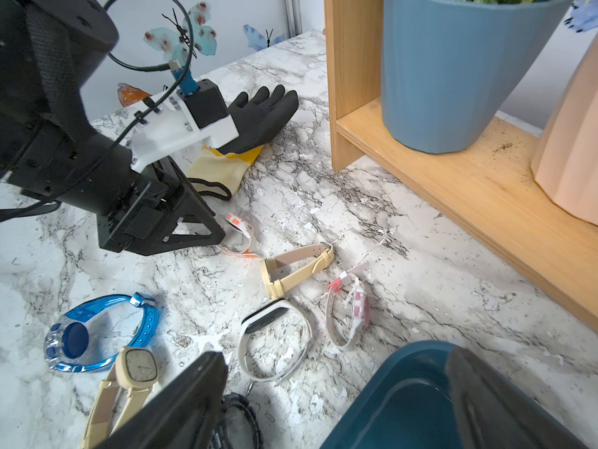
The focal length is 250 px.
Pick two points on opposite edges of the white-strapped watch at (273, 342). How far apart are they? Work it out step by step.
Actual span ≈ 6.2 cm
Edges: (244, 318), (299, 364)
Span in pixels = √((299 - 244)² + (364 - 318)²) = 72 px
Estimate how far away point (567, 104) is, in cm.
19.0
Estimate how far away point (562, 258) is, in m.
0.194
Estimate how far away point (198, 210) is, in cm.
22.8
